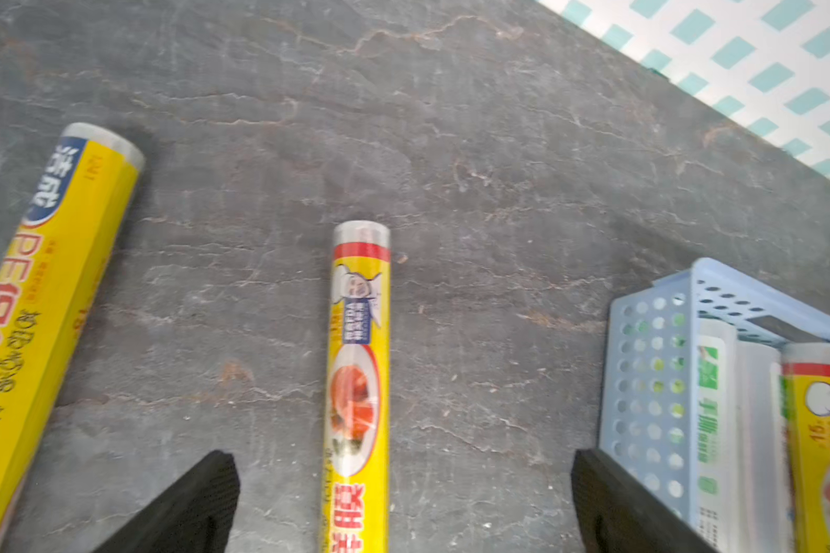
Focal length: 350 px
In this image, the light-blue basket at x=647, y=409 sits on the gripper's right.
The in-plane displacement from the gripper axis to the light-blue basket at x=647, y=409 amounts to 6.9 inches to the right and 4.0 inches down.
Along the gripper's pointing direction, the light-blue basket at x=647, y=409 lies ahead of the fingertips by 4.7 inches.
